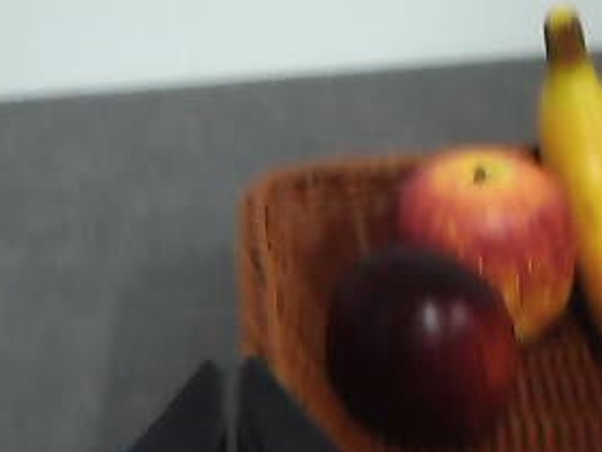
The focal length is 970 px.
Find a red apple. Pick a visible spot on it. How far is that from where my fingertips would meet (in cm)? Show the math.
Where the fingertips would meet: pixel (240, 389), depth ≈ 12.3 cm
Red apple: pixel (485, 206), depth ≈ 35.2 cm
Ahead = object depth - fingertip depth = 35.2 - 12.3 = 22.9 cm
Right of the fingertips ≈ 9.1 cm
Down from the fingertips ≈ -1.1 cm
Distance = √(ahead² + right² + down²) = √(22.9² + 9.1² + (-1.1)²) = 24.7 cm
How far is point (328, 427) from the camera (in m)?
0.311
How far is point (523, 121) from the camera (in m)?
0.619
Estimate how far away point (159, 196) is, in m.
0.561
